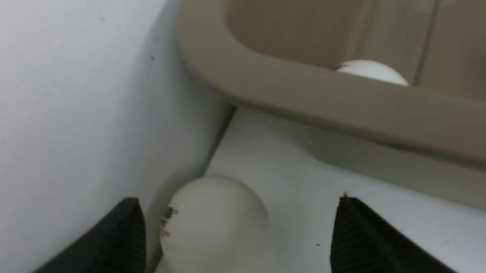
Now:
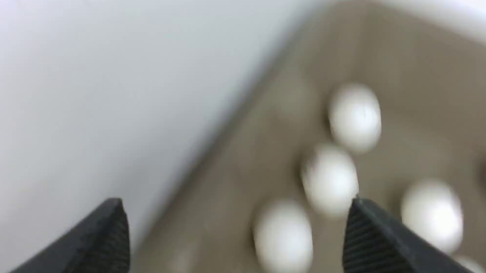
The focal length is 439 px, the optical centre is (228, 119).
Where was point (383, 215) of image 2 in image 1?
on the gripper
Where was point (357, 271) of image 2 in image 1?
on the gripper
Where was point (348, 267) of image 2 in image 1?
on the gripper
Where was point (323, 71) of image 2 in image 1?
out of view
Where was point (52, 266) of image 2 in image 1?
on the gripper
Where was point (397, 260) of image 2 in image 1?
on the gripper
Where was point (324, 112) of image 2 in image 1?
out of view
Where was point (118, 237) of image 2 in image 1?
on the gripper
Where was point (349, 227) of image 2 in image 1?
on the gripper
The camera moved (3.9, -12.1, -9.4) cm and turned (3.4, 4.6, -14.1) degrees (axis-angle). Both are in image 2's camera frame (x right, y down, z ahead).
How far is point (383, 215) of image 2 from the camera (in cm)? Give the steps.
Match in image 1: it moves with the camera, so can't triangulate
Estimated depth ≈ 10.3 cm
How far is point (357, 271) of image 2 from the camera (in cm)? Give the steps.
Match in image 1: it moves with the camera, so can't triangulate
Estimated depth ≈ 10.8 cm
